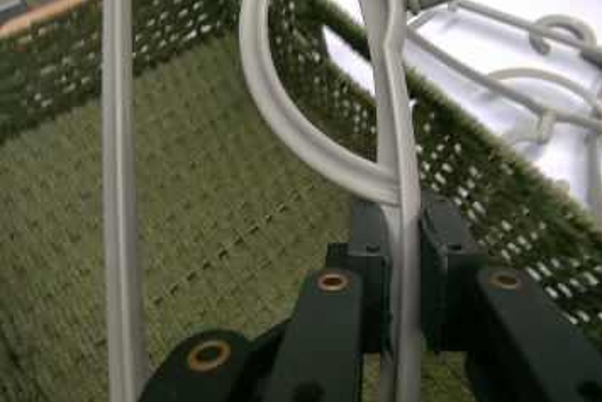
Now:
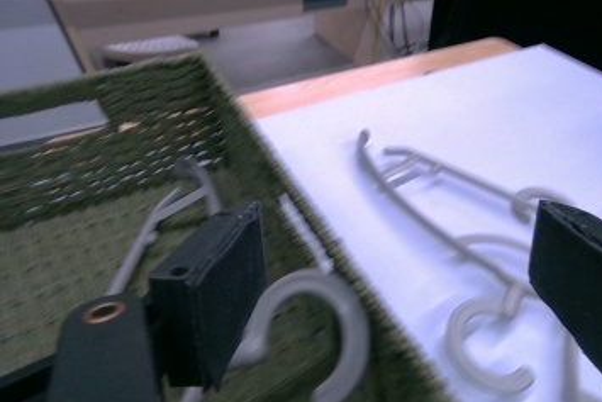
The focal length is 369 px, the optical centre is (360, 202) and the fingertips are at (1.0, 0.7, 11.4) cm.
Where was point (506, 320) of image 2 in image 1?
[540, 145]
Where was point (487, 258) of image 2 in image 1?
[517, 92]
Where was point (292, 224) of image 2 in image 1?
[336, 63]
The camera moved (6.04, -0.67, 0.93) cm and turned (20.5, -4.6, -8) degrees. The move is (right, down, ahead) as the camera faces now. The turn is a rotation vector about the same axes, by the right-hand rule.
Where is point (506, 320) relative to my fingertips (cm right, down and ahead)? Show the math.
Same point in image 1: (540, 145)
Lens distortion: small
Without the rotation = (540, 145) rotated by (-20.5, 4.6, 8) degrees = (580, 309)
Parallax in x = 580 - 506 = 74 px
Pixels from centre = 580 - 360 = 220 px
Depth = (focal length * move right - pixels from centre * move ahead) / parallax = (369 * 6.04 - 220 * 0.93) / 74 = (2228.76 - 204.6) / 74 = 2024.16 / 74 = 27.4 cm
Right of the camera = (x - centre x) * depth / focal length = (506 - 360) * 27.4 / 369 = 10.8 cm
Down from the camera = (y - centre y) * depth / focal length = (320 - 202) * 27.4 / 369 = 8.8 cm
From the fingertips = (right, down, depth) - fingertips = (10.8, 8.8, 27.4) - (1.0, 0.7, 11.4) = (9.8, 8.1, 16.0) cm
Between the fingers? no
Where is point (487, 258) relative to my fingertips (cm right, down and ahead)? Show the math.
Same point in image 1: (517, 92)
Lens distortion: small
Without the rotation = (517, 92) rotated by (-20.5, 4.6, 8) degrees = (553, 250)
Parallax in x = 553 - 487 = 66 px
Pixels from centre = 553 - 360 = 193 px
Depth = (focal length * move right - pixels from centre * move ahead) / parallax = (369 * 6.04 - 193 * 0.93) / 66 = (2228.76 - 179.49) / 66 = 2049.27 / 66 = 31.0 cm
Right of the camera = (x - centre x) * depth / focal length = (487 - 360) * 31.0 / 369 = 10.7 cm
Down from the camera = (y - centre y) * depth / focal length = (258 - 202) * 31.0 / 369 = 4.7 cm
From the fingertips = (right, down, depth) - fingertips = (10.7, 4.7, 31.0) - (1.0, 0.7, 11.4) = (9.7, 4.0, 19.6) cm
Between the fingers? no
